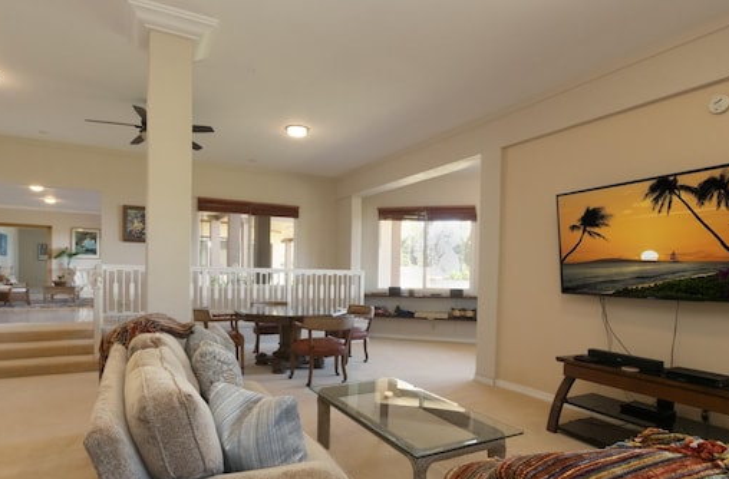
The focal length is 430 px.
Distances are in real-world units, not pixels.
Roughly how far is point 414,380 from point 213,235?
4.65 metres

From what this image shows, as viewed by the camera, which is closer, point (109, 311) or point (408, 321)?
point (109, 311)

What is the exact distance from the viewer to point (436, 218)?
7397mm

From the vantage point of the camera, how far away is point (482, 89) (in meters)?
3.91

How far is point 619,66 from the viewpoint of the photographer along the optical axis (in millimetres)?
3330

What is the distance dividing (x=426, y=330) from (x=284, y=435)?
588 centimetres

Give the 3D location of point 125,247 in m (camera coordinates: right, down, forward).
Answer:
(-3.54, 0.12, 6.29)

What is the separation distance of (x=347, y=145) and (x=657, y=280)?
395 cm

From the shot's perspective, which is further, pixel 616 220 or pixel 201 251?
pixel 201 251

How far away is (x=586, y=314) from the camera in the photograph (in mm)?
3599

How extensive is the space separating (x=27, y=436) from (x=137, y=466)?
245cm

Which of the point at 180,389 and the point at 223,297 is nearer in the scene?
the point at 180,389

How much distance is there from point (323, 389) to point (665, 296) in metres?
2.42

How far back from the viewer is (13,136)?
219 inches

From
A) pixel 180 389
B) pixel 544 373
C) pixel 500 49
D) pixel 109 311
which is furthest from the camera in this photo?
pixel 109 311

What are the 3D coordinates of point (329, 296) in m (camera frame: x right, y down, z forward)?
(-0.56, 0.90, 6.79)

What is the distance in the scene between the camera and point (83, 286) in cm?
1095

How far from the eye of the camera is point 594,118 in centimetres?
355

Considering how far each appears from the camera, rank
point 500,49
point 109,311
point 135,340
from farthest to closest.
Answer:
point 109,311
point 500,49
point 135,340

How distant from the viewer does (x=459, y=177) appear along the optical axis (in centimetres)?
731

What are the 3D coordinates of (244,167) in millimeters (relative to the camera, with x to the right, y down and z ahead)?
(-1987, -1199, 7055)

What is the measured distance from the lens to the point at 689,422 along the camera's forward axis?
2843 mm

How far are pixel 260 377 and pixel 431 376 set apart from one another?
1874 mm
